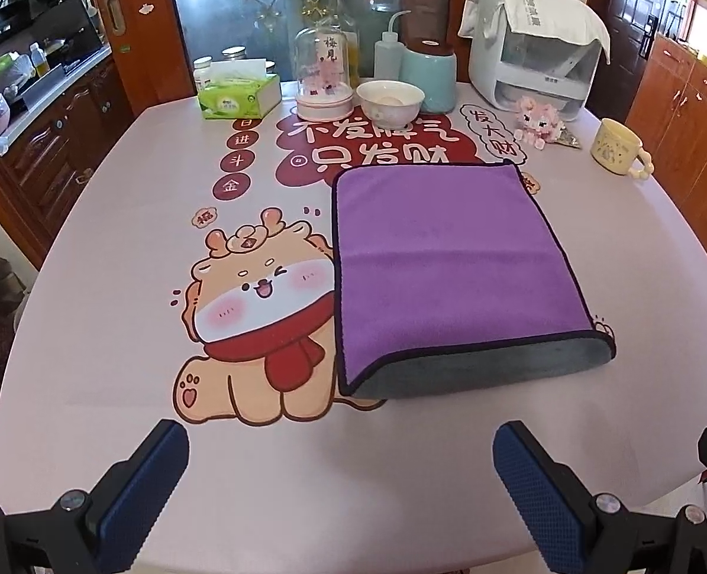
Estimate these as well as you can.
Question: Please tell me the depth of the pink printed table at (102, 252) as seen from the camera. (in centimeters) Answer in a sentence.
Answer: The camera is separated from the pink printed table at (102, 252) by 42.0 centimetres.

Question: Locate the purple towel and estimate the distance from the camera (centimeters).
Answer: (448, 262), 39.9 centimetres

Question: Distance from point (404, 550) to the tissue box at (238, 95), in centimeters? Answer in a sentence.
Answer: Measured point to point, the tissue box at (238, 95) and point (404, 550) are 70.0 centimetres apart.

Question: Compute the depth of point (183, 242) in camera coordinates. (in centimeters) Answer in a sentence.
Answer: As far as I can tell, point (183, 242) is 42.5 centimetres from the camera.

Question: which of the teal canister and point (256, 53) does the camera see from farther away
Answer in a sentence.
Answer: Looking at the teal canister and point (256, 53), the one further back is point (256, 53).

